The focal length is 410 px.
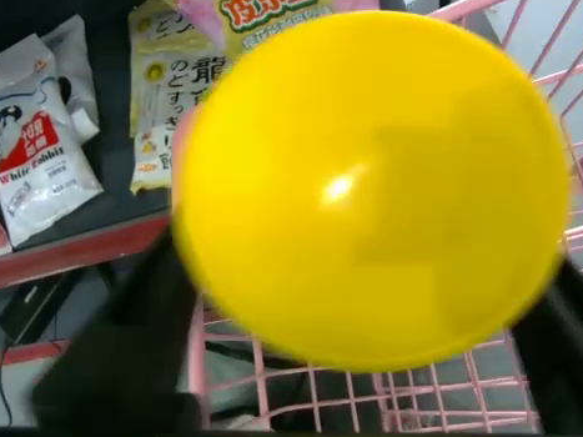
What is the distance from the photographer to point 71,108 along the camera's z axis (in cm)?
51.4

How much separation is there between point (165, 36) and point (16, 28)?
229 mm

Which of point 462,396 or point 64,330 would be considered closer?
point 462,396

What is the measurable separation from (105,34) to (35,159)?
20.3 centimetres

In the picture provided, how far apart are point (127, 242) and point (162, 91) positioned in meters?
0.180

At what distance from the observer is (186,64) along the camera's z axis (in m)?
0.479

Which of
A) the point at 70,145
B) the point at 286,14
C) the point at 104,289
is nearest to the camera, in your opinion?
the point at 286,14

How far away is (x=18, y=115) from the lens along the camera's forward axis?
0.508 m

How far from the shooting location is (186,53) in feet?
1.589

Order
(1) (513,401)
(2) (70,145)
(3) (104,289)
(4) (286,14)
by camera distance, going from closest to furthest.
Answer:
(4) (286,14) < (2) (70,145) < (1) (513,401) < (3) (104,289)

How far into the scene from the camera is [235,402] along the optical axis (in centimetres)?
89.7

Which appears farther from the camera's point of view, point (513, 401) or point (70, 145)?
point (513, 401)

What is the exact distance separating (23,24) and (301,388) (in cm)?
77.3

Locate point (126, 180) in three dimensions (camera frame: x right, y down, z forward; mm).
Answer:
(-188, -43, 485)

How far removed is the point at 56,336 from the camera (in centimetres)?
96.9

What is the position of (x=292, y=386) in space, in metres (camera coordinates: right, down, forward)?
(0.005, 0.349, 0.852)

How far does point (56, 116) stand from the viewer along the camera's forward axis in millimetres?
496

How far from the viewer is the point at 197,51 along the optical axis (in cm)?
48.2

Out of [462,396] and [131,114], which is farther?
[462,396]

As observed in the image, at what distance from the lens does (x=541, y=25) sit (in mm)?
925

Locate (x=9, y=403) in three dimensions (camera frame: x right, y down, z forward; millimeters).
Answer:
(-690, 455, 1047)

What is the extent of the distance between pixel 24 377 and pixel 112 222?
32.67 inches

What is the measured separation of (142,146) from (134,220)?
0.270 ft
